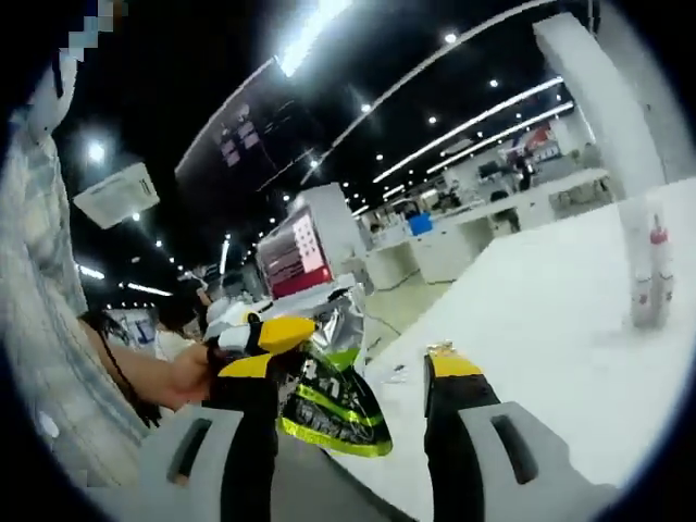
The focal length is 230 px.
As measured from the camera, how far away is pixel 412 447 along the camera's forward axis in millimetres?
217

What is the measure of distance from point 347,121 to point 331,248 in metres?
2.598

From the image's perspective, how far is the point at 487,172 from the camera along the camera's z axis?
15.455ft

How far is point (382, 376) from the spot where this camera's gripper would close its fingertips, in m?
0.359

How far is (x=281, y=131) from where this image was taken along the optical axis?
1.732 feet

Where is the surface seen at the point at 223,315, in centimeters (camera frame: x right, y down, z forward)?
(-15.0, 7.0, 23.8)

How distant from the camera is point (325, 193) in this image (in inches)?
200.47

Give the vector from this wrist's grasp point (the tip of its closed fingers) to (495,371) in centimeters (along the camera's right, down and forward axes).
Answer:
(21.7, 12.4, 14.9)

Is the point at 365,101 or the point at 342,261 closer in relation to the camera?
the point at 365,101

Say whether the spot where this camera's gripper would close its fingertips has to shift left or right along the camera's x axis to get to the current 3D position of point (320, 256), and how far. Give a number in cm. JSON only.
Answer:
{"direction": "left", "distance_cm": 8.9}

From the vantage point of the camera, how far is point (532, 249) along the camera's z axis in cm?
63.5

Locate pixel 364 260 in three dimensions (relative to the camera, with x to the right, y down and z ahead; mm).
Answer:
(268, 57, 4111)

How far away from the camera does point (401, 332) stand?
7.359 ft

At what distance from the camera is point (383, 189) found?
5.567m

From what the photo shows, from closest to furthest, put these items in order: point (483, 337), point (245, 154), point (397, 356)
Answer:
point (483, 337) < point (397, 356) < point (245, 154)

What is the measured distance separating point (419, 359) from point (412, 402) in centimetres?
12.9

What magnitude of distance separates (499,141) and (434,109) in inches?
96.15

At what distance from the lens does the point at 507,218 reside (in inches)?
112.25

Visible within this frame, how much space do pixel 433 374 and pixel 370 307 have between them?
11.560ft

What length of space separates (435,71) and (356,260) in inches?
145.69

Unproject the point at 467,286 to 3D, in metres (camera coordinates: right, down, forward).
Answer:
(0.373, 0.093, 0.663)

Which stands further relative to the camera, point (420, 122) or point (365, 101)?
point (420, 122)

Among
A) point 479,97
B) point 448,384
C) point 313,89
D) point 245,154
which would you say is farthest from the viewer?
point 479,97

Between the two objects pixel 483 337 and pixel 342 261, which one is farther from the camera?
pixel 342 261

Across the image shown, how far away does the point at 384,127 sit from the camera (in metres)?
3.720

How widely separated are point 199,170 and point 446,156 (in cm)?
613.8

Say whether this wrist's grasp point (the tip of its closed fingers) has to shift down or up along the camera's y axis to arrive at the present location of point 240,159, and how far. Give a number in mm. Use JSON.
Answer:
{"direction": "up", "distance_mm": 350}
